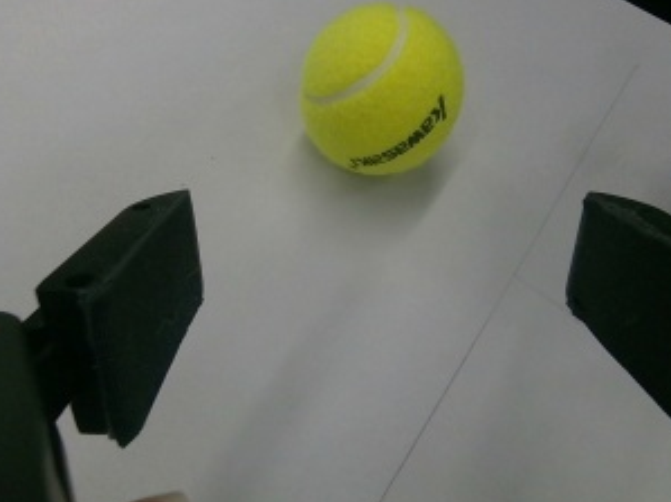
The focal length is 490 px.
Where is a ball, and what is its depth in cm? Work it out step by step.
Pixel: (382, 88)
Endpoints: (301, 89), (463, 89)
Size in the image = 463 − 301 = 162 px
True size ≈ 6.2 cm
Depth = focal length × true size ÷ size in the image = 490 × 6.2 ÷ 162 = 18.8 cm
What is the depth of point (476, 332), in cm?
19.6
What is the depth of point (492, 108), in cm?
25.9
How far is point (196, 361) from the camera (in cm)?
17.1
